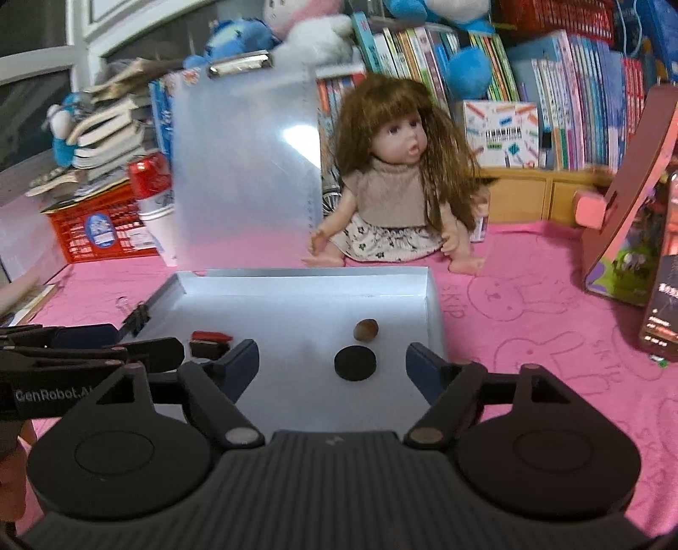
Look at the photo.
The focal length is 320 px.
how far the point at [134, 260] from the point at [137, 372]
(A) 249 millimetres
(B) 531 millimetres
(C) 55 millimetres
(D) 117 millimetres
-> (B) 531 millimetres
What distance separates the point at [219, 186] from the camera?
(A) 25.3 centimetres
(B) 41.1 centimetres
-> (B) 41.1 centimetres
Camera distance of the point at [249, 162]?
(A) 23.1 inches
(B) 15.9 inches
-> (B) 15.9 inches
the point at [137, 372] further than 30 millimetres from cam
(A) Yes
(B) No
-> (A) Yes
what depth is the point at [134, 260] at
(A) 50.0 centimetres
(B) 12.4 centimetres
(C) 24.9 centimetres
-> (A) 50.0 centimetres
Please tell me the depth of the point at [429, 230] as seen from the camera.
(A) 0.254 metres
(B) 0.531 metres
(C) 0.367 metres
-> (C) 0.367 metres
